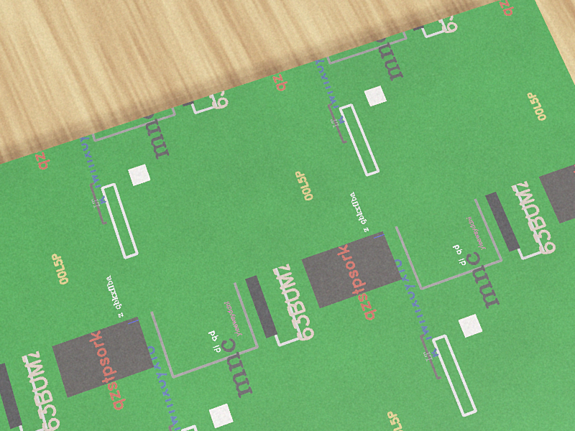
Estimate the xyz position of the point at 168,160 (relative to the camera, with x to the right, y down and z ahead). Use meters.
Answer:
(-0.043, -0.020, 0.393)

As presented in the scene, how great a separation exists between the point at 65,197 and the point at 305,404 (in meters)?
0.113

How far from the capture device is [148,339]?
37.4 centimetres

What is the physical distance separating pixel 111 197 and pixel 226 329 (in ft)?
0.209

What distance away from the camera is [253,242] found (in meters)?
0.385

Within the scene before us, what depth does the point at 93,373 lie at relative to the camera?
1.217 feet

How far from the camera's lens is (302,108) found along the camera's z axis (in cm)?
39.9

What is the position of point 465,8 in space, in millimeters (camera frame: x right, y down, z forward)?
(70, -81, 427)

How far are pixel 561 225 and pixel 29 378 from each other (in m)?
0.194

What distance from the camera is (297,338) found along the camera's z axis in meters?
0.375

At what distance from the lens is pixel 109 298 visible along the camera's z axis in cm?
37.8

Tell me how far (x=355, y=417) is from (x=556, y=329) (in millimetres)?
77

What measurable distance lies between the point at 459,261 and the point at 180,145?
4.29 inches

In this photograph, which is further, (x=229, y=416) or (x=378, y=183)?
(x=378, y=183)

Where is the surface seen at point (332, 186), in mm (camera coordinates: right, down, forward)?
(16, -10, 391)

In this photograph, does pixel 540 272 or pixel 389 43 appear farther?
pixel 389 43

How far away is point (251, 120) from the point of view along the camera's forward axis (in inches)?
15.67

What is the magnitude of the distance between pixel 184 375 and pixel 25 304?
61 mm

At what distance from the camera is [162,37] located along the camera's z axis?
0.422m

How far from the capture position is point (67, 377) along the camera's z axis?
1.216ft
